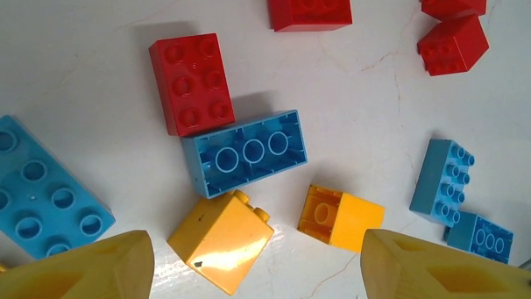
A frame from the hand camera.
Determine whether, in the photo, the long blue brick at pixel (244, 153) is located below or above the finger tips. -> Above
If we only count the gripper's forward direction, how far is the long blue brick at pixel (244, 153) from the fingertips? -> 9.2 cm
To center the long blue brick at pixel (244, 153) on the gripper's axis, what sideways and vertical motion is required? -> Left 0.6 cm, then down 2.6 cm
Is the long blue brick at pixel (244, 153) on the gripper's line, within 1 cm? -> No
